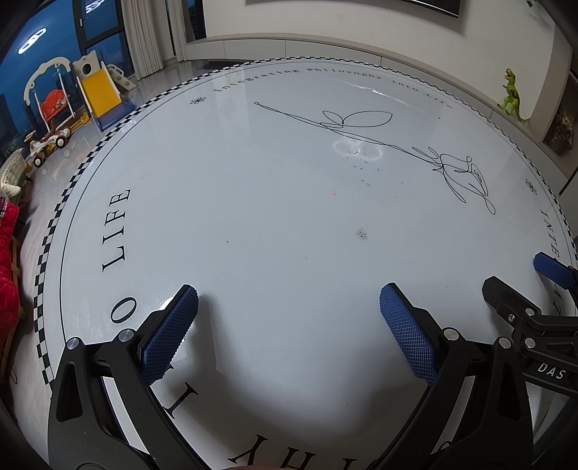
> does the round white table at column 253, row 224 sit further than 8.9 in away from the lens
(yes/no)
no
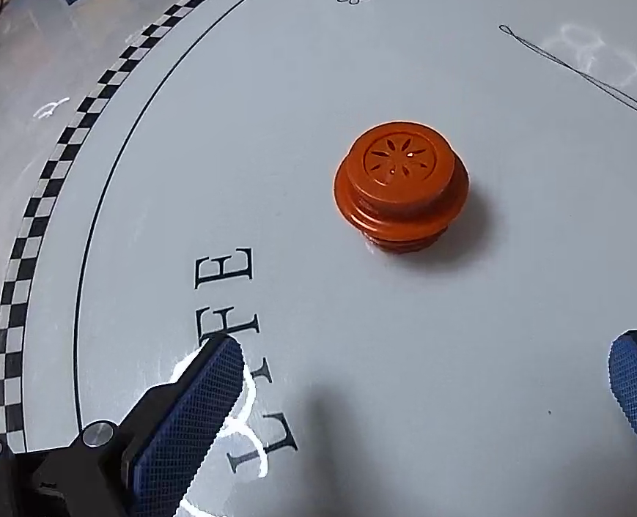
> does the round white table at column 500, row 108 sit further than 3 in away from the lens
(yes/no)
yes
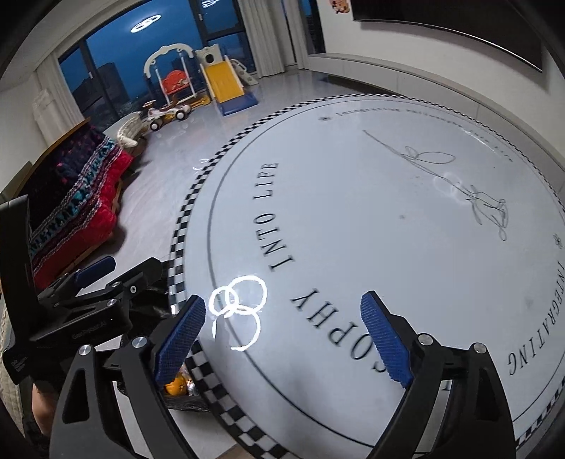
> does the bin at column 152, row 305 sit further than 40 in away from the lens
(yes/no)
no
